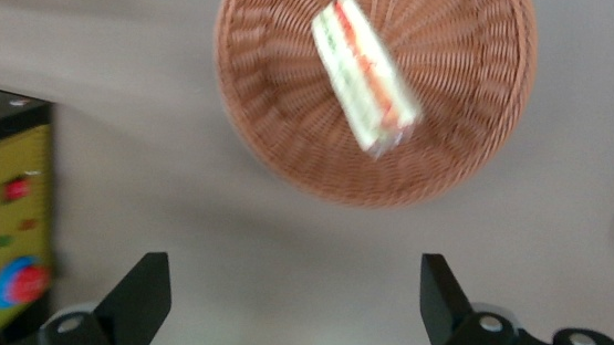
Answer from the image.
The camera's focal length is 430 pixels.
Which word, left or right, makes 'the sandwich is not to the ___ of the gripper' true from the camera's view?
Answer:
left
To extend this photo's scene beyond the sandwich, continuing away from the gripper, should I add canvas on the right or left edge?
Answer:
right
